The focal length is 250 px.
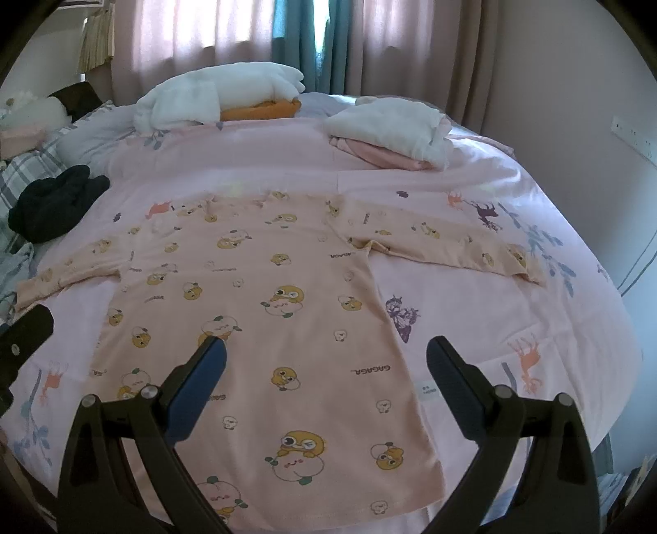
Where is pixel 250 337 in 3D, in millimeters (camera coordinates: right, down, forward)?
(-76, 66, 233)

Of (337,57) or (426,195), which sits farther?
(337,57)

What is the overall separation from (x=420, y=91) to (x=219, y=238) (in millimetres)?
1329

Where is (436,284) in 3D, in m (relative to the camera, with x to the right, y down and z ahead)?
(0.137, 0.019, 0.300)

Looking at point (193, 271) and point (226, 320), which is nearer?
point (226, 320)

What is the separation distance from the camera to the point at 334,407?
18.9cm

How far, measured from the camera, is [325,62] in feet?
3.058

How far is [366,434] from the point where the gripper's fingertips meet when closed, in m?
0.111

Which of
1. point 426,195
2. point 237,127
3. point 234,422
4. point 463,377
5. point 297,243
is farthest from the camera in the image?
point 237,127

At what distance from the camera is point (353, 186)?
1.493 feet

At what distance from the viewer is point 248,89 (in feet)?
1.835

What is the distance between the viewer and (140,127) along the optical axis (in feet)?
1.672

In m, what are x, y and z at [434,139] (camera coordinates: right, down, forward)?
(0.231, -0.283, 0.463)

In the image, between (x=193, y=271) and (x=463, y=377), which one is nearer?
(x=463, y=377)

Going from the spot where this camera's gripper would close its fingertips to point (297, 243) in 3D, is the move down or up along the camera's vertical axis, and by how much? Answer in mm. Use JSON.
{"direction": "up", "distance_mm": 71}

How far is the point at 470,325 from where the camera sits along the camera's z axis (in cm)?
25.5

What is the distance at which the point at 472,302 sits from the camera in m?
0.280

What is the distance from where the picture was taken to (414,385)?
20.5 cm

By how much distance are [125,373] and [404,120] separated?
2.153 ft

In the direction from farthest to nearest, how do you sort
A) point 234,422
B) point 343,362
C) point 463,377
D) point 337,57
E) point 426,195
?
point 337,57 > point 426,195 > point 343,362 > point 234,422 > point 463,377

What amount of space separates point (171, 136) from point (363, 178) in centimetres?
54.1

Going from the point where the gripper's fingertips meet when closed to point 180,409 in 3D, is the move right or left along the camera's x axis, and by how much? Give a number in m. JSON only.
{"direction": "left", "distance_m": 0.050}

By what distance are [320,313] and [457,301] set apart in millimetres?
167

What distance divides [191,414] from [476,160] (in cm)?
72.9

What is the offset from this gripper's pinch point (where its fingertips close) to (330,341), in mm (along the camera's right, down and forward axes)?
(1, 32, 107)

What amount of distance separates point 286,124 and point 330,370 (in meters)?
0.590

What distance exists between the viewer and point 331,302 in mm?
270
